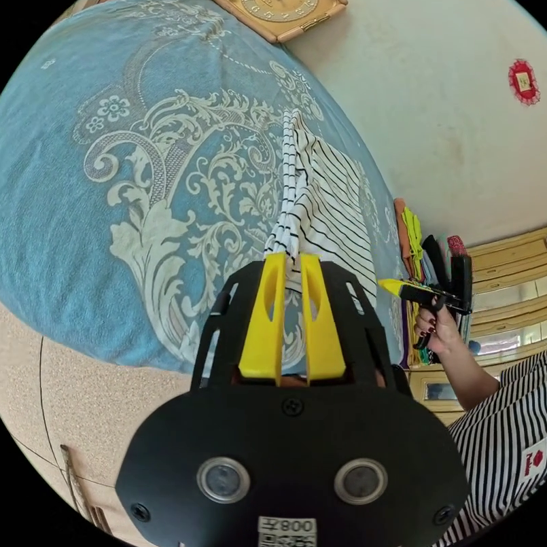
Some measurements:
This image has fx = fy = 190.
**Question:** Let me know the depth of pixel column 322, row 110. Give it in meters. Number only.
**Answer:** 0.615

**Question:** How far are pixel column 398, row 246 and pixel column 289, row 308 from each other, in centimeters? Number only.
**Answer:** 117.5

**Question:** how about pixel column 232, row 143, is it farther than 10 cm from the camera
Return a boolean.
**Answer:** True

